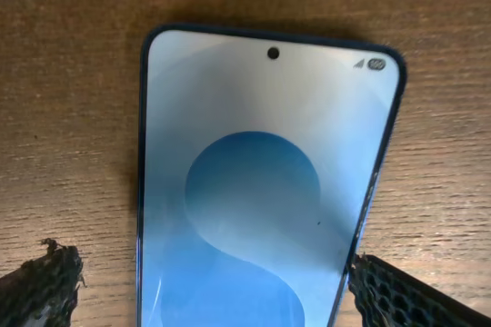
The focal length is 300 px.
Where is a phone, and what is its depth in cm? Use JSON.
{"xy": [270, 104], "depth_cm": 8.8}
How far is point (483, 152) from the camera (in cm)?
9.7
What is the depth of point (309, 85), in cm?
8.5
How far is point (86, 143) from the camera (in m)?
0.105
